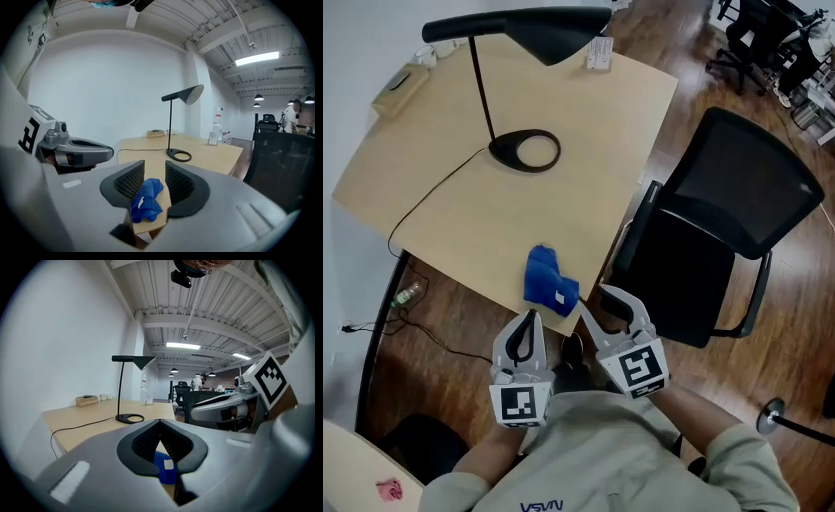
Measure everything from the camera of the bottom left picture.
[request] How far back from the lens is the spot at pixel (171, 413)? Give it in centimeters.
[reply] 68.9cm
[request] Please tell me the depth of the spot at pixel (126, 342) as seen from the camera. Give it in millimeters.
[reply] 1467mm
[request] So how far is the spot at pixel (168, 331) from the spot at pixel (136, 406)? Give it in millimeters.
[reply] 2802mm
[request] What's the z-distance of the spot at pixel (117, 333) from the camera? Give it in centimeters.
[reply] 115.0cm
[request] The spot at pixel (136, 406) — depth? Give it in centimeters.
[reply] 83.5cm
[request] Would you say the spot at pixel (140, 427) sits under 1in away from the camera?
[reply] no
